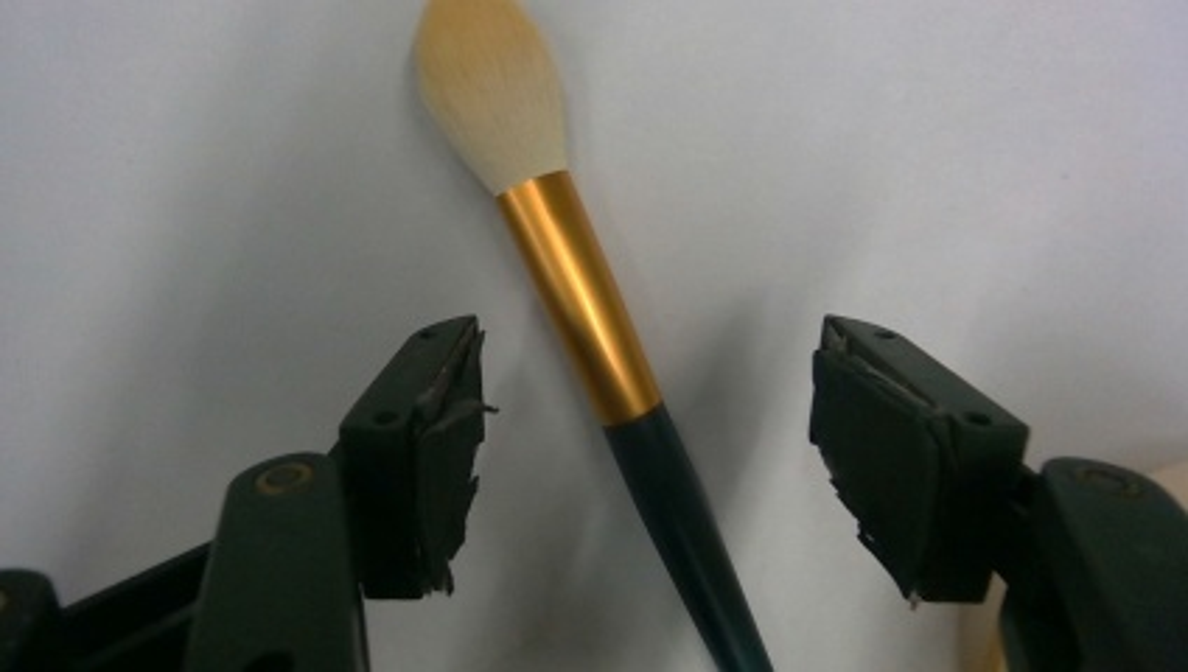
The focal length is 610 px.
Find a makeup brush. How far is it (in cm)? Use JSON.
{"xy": [483, 63], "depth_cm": 10.1}
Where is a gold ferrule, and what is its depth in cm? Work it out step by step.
Position in the image: (542, 208)
Edge pixels: (529, 179), (635, 417)
Apparent span = √((635 - 529)² + (417 - 179)²) = 261 px
Physical span ≈ 4.6 cm
Distance from the camera = focal length · physical span / apparent span = 610 · 4.6 / 261 = 10.8 cm
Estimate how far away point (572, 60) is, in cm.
11.6
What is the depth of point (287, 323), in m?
0.11
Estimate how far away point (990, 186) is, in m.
0.13
